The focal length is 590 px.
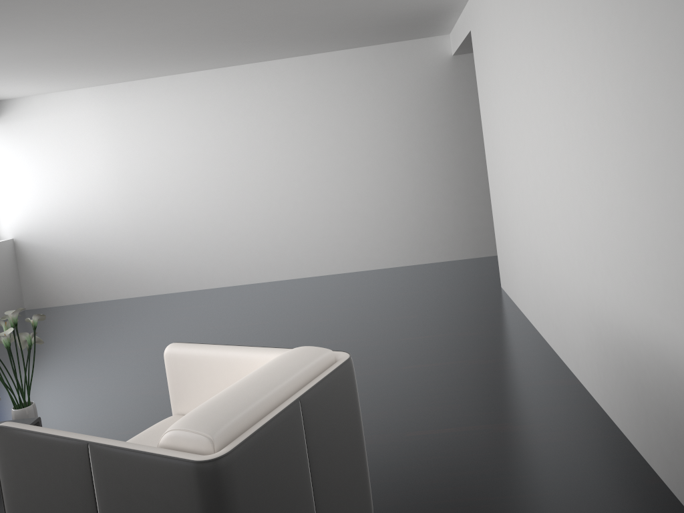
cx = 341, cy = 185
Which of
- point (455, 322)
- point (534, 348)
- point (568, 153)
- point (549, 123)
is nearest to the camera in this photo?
point (568, 153)

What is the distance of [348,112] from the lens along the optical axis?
660 centimetres

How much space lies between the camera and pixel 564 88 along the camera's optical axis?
8.92 feet

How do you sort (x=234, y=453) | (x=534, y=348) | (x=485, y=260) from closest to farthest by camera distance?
(x=234, y=453)
(x=534, y=348)
(x=485, y=260)

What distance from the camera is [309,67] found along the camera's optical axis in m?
6.60

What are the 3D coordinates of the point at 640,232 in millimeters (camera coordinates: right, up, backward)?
(1055, -163, -2076)

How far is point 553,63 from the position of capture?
2.84m

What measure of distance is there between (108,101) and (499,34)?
471cm

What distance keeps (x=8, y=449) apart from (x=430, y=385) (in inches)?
85.0

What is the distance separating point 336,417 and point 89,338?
164 inches

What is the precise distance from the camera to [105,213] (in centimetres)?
689

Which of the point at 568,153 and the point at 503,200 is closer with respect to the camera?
the point at 568,153

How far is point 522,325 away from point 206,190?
13.1ft

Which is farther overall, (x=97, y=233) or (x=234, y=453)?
(x=97, y=233)

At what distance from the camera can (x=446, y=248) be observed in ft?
21.7

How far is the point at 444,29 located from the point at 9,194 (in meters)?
5.37

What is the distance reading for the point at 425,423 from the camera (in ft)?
9.34

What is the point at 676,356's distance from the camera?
1.92m

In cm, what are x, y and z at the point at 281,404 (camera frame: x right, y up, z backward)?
(-17, -63, -168)

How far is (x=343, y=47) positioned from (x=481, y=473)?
4.86m

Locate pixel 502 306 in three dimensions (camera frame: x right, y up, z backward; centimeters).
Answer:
(126, -94, -462)

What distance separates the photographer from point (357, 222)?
21.9 feet

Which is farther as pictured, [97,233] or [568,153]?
[97,233]
